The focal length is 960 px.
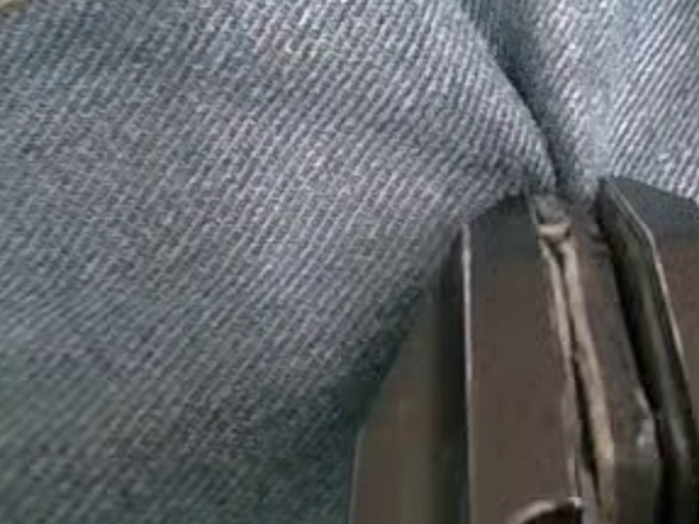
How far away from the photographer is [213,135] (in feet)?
0.29

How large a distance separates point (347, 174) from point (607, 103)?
0.03 m

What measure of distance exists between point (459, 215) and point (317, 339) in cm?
1.8

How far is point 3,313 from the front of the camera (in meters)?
0.09

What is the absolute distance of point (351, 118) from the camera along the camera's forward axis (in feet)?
0.30

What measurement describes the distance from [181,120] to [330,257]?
0.059ft

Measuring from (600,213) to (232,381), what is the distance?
3.7 cm

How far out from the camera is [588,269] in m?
0.08

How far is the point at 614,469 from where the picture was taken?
61mm

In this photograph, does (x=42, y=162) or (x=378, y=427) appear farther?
(x=42, y=162)

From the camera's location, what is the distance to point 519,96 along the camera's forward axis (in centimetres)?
9.4

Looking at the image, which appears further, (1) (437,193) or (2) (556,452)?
(1) (437,193)

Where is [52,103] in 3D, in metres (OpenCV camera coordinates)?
(-0.026, -0.014, 0.087)

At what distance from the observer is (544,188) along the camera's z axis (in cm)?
9.3

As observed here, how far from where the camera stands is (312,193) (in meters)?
0.09

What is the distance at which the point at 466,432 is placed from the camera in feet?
0.20

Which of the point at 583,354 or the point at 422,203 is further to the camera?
the point at 422,203

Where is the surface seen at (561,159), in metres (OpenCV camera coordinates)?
(0.021, -0.010, 0.093)

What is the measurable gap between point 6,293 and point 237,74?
27mm

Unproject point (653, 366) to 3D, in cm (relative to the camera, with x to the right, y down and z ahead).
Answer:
(2.1, 0.7, 6.5)

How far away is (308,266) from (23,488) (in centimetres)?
3.0
